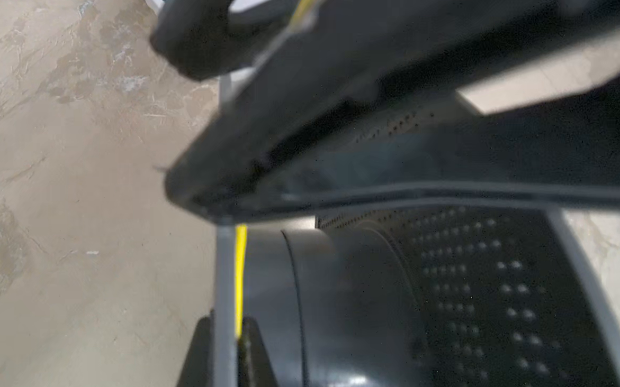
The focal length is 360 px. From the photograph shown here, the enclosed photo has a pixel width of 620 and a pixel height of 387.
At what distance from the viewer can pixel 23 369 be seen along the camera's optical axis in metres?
0.229

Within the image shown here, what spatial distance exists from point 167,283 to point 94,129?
13.7cm

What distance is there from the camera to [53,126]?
0.266 meters

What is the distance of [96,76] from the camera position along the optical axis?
11.08 inches

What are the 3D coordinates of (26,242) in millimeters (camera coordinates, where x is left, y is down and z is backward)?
(220, 38, -245)

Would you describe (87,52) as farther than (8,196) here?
Yes

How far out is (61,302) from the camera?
0.242m

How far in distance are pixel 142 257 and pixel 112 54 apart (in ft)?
0.582

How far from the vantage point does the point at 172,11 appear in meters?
0.059

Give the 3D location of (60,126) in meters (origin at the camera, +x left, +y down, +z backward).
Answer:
(0.216, -0.052, -0.267)

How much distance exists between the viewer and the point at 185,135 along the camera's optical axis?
284 mm

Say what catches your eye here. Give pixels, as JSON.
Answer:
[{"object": "spool", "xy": [343, 357]}, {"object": "yellow cable", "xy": [240, 268]}]

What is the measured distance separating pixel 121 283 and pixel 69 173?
0.317ft

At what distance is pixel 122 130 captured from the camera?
27.6 centimetres

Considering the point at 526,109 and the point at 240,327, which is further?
the point at 240,327

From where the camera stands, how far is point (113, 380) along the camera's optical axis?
239 millimetres
